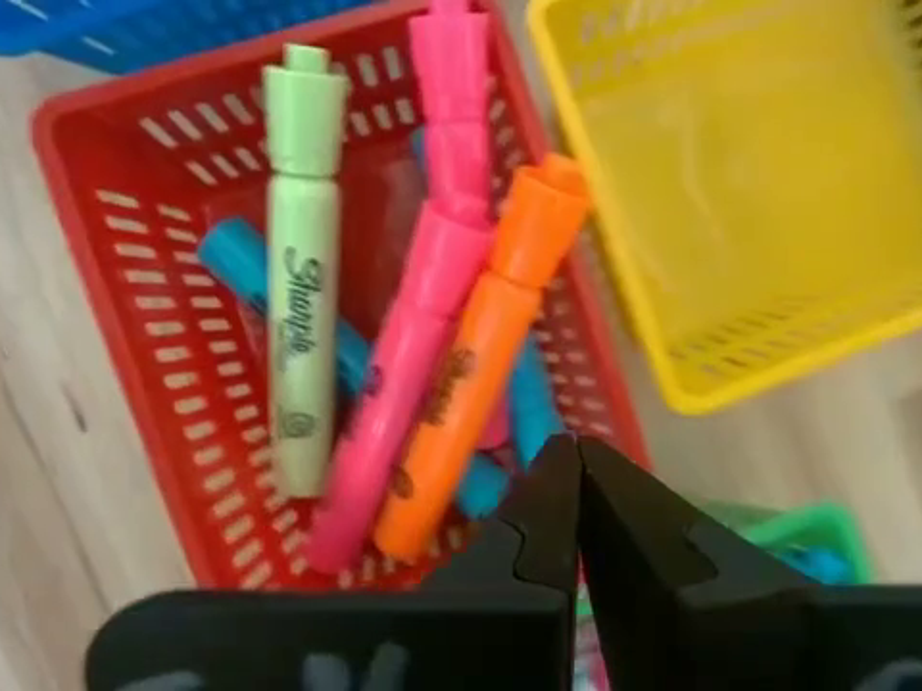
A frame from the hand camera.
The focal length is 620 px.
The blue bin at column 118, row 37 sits 15 cm from the camera.
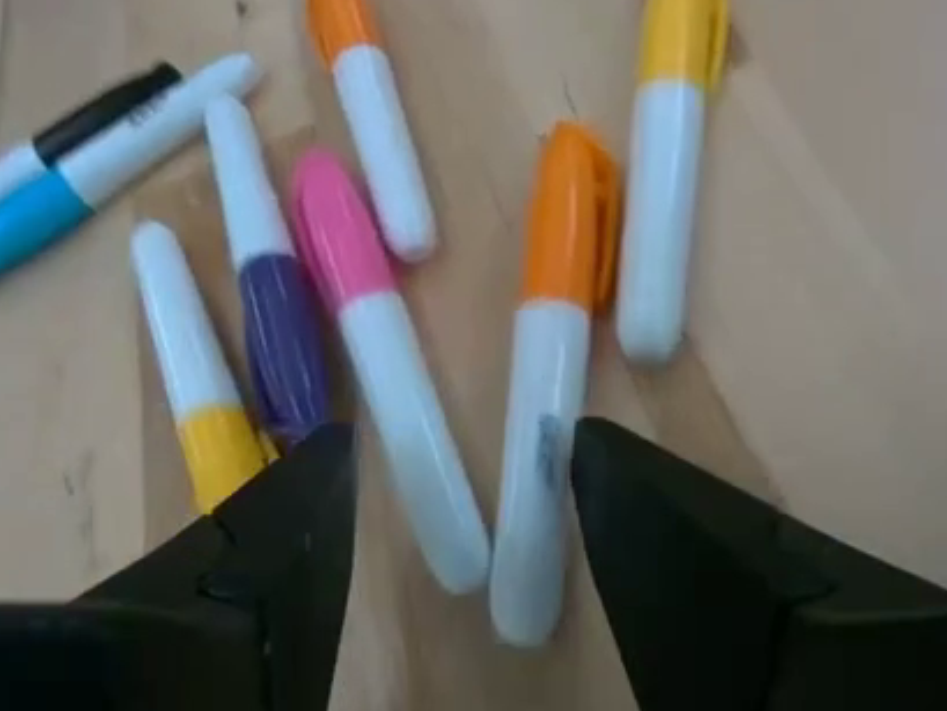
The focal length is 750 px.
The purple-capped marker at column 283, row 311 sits 14 cm from the camera.
